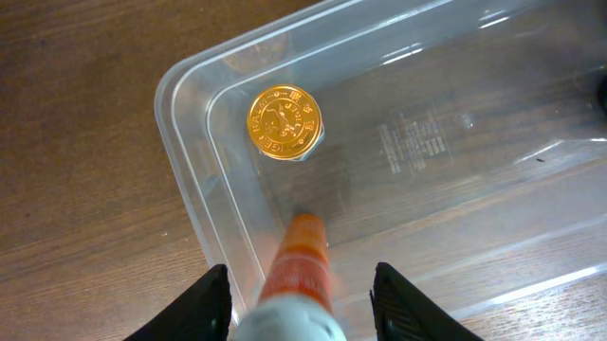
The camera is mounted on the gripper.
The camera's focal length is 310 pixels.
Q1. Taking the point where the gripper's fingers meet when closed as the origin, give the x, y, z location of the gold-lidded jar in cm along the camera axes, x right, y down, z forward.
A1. (-0.9, -5.6, 6.6)

